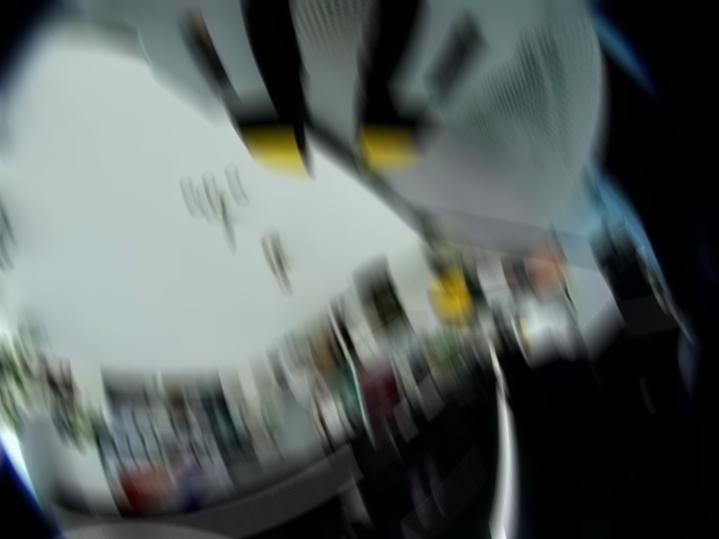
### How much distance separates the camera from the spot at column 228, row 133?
21 cm

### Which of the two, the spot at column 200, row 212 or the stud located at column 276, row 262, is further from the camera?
the stud located at column 276, row 262

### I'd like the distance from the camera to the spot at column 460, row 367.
445 cm

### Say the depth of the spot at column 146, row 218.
24 cm

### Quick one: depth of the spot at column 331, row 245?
47 cm

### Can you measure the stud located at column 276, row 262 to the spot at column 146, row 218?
23 cm

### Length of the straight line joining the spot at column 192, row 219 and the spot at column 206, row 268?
12 cm

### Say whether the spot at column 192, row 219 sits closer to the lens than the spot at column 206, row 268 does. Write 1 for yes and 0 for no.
1

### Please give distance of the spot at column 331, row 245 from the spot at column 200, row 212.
26 cm

